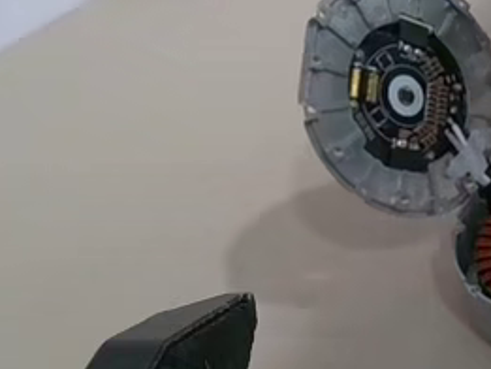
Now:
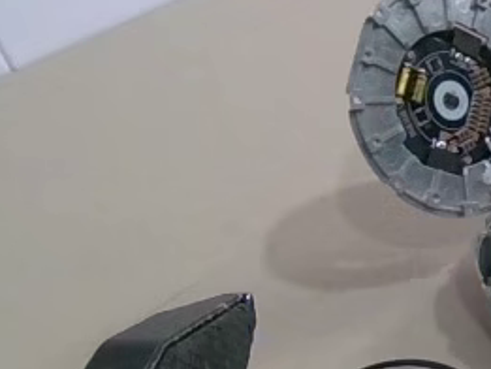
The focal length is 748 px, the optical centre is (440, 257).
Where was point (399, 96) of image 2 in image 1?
[353, 99]
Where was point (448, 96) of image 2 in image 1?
[402, 92]
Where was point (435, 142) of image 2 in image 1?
[395, 141]
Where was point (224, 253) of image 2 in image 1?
[183, 280]
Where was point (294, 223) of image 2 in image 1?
[252, 238]
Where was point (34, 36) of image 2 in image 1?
out of view
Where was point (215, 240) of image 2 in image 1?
[171, 267]
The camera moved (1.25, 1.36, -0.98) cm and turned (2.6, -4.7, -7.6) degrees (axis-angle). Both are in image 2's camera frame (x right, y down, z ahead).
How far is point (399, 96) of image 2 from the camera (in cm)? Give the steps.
Same point in image 1: (353, 99)
Lens distortion: small
With the camera's turn undone = (353, 99) rotated by (-2.6, 4.7, 7.6) degrees = (434, 129)
Disparity in x = 434 − 399 = 35 px
Pixels from centre = 434 − 440 = -6 px
Depth = (focal length × move right − pixels from centre × move ahead) ÷ disparity = (748 × 1.25 − (-6) × (-0.98)) ÷ 35 = (935 − 5.88) ÷ 35 = 929.12 ÷ 35 = 26.5 cm
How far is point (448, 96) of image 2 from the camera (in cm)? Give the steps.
Same point in image 1: (402, 92)
Lens distortion: small
With the camera's turn undone = (402, 92) rotated by (-2.6, 4.7, 7.6) degrees = (483, 128)
Disparity in x = 483 − 448 = 35 px
Pixels from centre = 483 − 440 = 43 px
Depth = (focal length × move right − pixels from centre × move ahead) ÷ disparity = (748 × 1.25 − 43 × (-0.98)) ÷ 35 = (935 − (-42.14)) ÷ 35 = 977.14 ÷ 35 = 27.9 cm
